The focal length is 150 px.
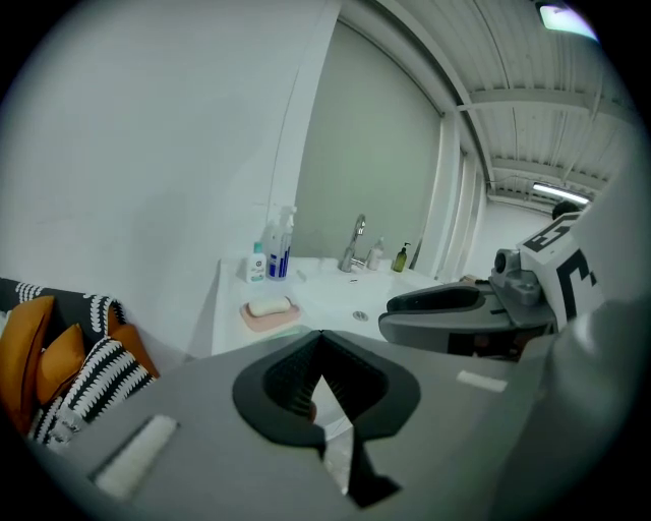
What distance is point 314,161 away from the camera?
0.691m

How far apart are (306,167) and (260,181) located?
311 mm

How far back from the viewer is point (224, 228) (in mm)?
455

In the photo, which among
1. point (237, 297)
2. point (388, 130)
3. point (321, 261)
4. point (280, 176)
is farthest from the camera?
point (388, 130)

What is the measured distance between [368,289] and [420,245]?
128.6 cm

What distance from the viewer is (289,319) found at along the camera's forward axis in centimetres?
31.9

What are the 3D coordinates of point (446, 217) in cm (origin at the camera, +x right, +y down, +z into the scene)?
(132.6, -44.8, 137.1)

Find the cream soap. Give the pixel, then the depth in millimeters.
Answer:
[268,306], 322 millimeters

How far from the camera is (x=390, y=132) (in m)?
0.879

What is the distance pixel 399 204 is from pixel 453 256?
1.865 metres

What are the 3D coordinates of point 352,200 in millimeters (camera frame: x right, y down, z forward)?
(176, -349, 885)

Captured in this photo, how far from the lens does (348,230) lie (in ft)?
3.072

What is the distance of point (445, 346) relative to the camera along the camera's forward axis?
2.98 inches

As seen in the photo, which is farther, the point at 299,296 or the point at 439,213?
the point at 439,213

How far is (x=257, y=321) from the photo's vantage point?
28.9 cm

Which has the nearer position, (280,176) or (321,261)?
(280,176)

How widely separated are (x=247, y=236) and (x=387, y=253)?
43.32 inches

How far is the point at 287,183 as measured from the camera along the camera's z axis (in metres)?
0.515
